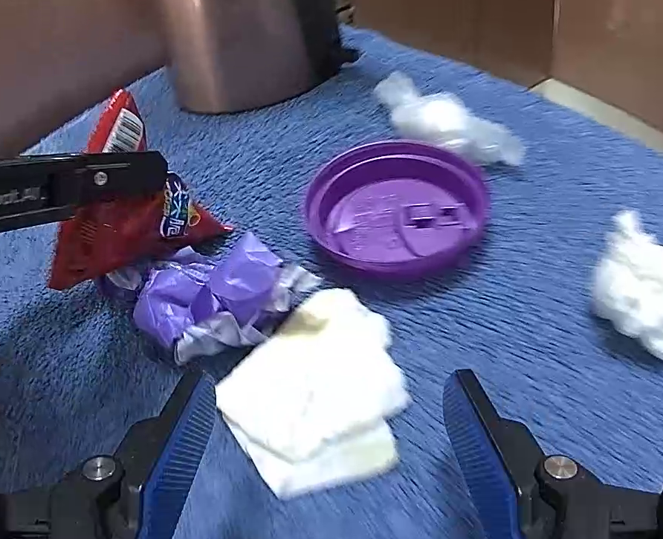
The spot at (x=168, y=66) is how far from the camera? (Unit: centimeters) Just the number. 33.2
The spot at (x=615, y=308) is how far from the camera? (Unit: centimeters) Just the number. 15.0
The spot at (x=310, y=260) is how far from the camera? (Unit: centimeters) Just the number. 21.2
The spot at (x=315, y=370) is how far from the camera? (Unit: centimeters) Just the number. 16.4
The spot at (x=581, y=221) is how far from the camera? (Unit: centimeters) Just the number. 20.1
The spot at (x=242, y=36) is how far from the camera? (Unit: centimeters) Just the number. 28.7
